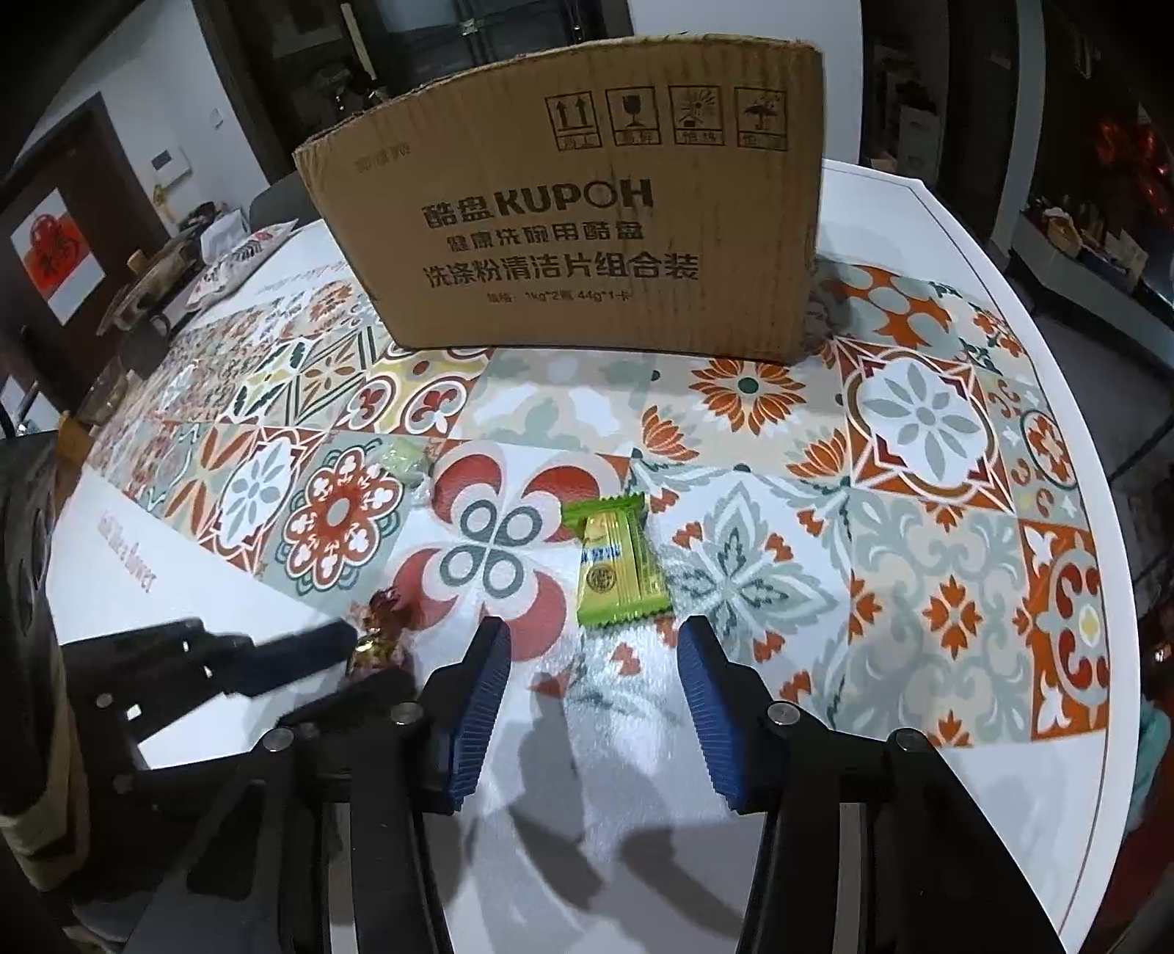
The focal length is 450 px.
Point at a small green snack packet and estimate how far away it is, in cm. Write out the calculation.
Position in the image: (621, 581)
Endpoints: (607, 498), (625, 621)
Apparent size = √((625 − 607)² + (621 − 498)²) = 124 px
True size ≈ 4.3 cm
Distance from the camera = focal length × true size / apparent size = 450 × 4.3 / 124 = 15.6 cm
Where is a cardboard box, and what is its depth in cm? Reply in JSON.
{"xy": [613, 194], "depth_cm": 14.0}
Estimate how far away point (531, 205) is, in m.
0.15
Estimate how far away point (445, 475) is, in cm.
19.9
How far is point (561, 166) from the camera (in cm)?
13.4
